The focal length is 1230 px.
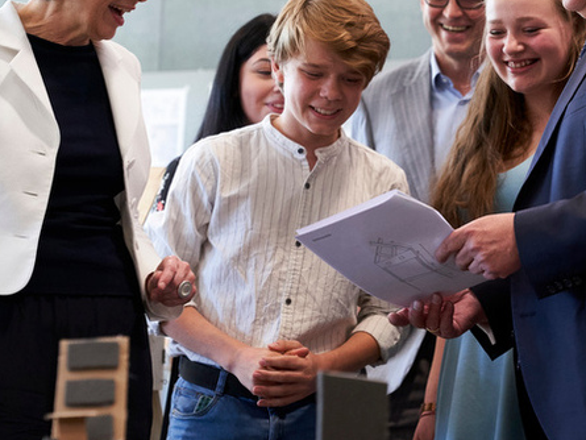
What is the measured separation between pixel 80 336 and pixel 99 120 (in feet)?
1.29

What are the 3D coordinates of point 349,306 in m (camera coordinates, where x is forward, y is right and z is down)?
(2.48, 0.11, 0.17)

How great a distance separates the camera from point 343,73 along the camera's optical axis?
247cm

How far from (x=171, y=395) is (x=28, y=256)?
0.67m

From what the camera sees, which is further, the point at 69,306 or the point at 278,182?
the point at 278,182

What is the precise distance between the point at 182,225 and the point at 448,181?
1.89 feet

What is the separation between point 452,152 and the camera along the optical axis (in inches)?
105

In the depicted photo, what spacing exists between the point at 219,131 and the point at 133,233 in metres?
1.20

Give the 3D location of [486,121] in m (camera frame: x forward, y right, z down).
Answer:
(2.64, 0.42, -0.21)

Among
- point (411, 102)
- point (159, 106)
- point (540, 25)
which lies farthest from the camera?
point (159, 106)

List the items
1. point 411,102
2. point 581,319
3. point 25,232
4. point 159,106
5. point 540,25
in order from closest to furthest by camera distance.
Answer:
point 581,319, point 25,232, point 540,25, point 411,102, point 159,106

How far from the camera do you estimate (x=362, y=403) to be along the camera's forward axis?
131 centimetres

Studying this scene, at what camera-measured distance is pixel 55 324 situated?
207cm

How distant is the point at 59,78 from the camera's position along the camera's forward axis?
223cm

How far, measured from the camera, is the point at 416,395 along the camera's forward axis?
2.81m

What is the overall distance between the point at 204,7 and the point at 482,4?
116 inches

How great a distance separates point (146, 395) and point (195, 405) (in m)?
0.25

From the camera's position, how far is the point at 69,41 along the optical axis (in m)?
2.26

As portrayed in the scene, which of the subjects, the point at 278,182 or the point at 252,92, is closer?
the point at 278,182

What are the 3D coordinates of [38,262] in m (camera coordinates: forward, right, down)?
(2.09, -0.42, 0.07)

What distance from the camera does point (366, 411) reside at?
1316 mm

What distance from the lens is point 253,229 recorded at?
247cm

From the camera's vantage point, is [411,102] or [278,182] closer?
[278,182]
